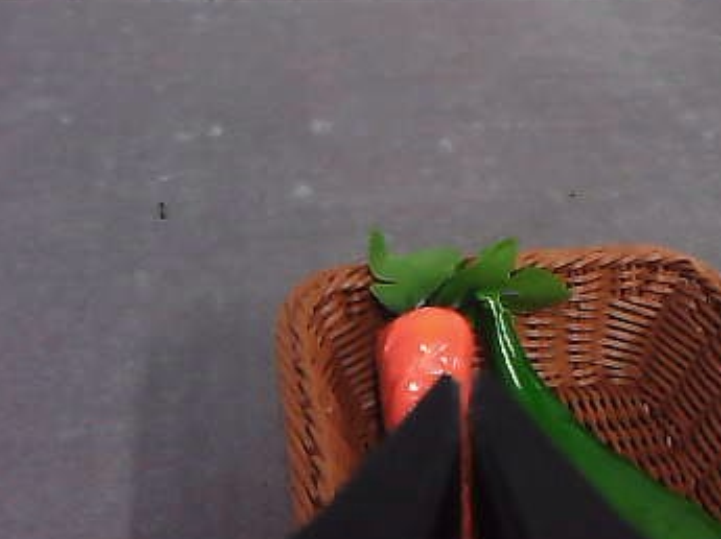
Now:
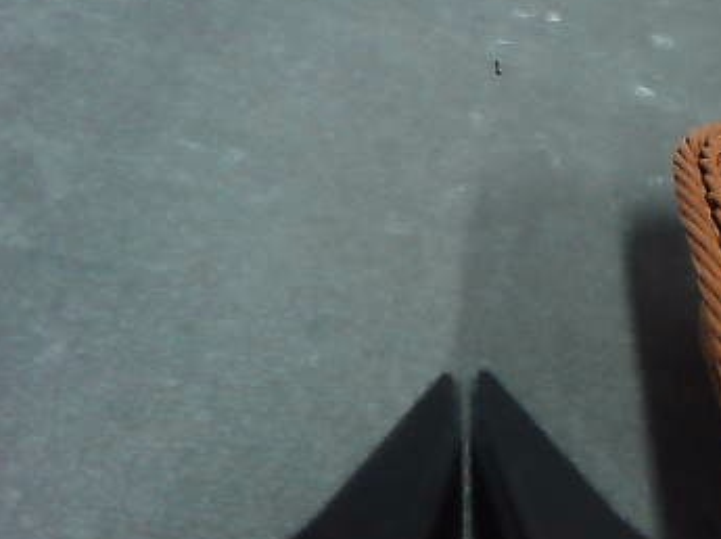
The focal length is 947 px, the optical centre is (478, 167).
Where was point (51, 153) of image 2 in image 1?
out of view
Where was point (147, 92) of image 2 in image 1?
out of view
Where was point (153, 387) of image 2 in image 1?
out of view
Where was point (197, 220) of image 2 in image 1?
out of view
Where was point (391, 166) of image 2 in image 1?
[61, 362]
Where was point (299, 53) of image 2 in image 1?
out of view
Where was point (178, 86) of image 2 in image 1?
out of view
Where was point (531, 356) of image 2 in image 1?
[199, 520]
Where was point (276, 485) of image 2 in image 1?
out of view
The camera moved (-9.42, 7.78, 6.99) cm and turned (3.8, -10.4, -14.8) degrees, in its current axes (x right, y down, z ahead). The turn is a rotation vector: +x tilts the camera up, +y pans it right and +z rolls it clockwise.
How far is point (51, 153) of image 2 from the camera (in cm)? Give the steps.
Match in image 1: out of view, so can't triangulate
Depth by eye: about 34.5 cm
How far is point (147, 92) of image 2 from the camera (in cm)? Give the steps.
Match in image 1: out of view, so can't triangulate
Depth by eye: about 39.3 cm
